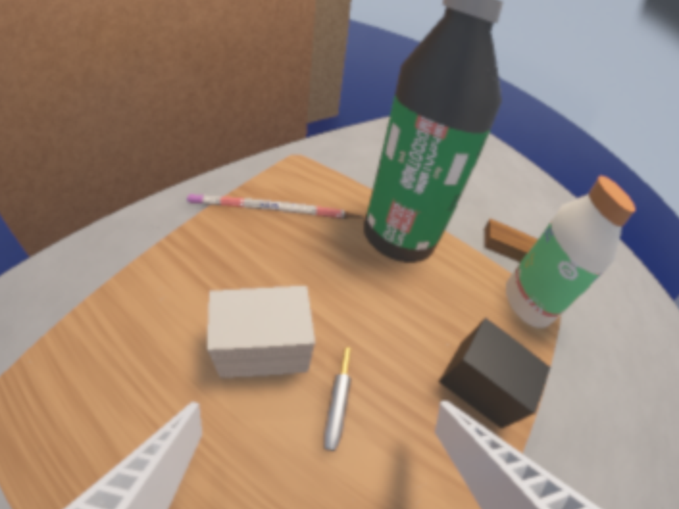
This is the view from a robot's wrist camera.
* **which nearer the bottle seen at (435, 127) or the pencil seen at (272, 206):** bottle
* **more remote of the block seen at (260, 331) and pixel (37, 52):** pixel (37, 52)
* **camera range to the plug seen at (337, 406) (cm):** 15.2
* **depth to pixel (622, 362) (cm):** 20.7
